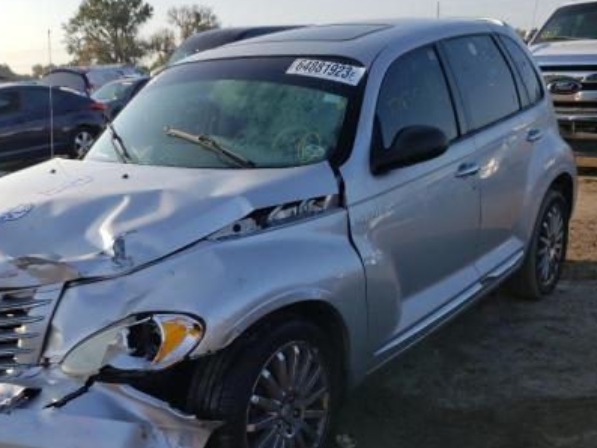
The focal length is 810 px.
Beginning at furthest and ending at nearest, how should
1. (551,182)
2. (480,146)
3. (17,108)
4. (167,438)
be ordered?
1. (17,108)
2. (551,182)
3. (480,146)
4. (167,438)

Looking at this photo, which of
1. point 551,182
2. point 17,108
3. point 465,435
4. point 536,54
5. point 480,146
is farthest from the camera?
point 17,108

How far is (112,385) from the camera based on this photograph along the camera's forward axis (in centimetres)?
266

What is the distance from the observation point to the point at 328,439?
136 inches

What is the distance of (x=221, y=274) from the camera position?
2.90 meters

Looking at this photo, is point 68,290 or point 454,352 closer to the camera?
point 68,290

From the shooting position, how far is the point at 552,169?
18.3ft

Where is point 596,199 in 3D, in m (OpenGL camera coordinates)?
(3.37, 0.27, -9.47)

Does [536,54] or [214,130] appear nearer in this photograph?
[214,130]

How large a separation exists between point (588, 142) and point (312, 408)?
790cm

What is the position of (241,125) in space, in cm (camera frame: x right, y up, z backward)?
(-28, 48, -396)

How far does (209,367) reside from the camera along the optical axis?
2.82 metres

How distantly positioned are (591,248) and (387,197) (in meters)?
4.15

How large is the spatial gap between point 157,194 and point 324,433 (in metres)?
1.23

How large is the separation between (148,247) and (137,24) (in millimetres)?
61791

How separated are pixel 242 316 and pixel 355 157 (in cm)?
114

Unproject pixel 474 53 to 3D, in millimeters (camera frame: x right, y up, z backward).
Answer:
(1046, 1015, -5000)

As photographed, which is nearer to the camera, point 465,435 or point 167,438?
point 167,438

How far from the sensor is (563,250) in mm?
6027

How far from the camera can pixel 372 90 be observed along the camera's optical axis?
12.9 feet

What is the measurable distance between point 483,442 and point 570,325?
183 cm

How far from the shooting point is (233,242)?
10.1ft

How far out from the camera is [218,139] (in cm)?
394
